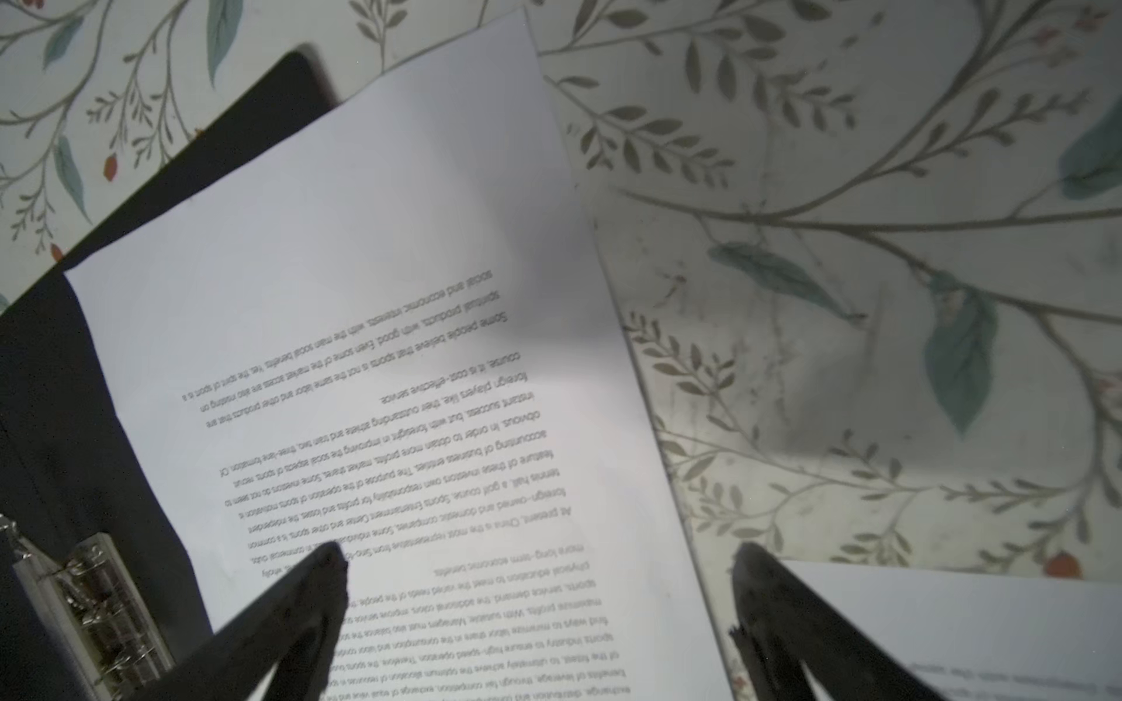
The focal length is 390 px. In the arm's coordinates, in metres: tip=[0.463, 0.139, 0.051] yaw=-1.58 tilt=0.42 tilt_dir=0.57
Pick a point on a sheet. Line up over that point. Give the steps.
Sheet: at (364, 243)
Going straight down, the gripper lands at: (566, 490)
Error right in the picture: about -0.069 m
Error up in the picture: about 0.076 m
Picture right, in the arm's axes = (cos(yaw), sin(yaw)) = (cos(-1.58), sin(-1.58)) = (-0.009, -1.000)
Picture up, in the arm's axes = (-sin(yaw), cos(yaw)) = (1.000, -0.009)
Move = error right * picture right + error up * picture up = -0.069 * (-0.009, -1.000) + 0.076 * (1.000, -0.009) = (0.077, 0.068) m
Goal = tip + move = (0.463, 0.139) + (0.077, 0.068) = (0.540, 0.207) m
Distance to move = sqrt(0.077^2 + 0.068^2) = 0.103 m
Lined up before the move (within 0.02 m)? 0.103 >= 0.02, so no
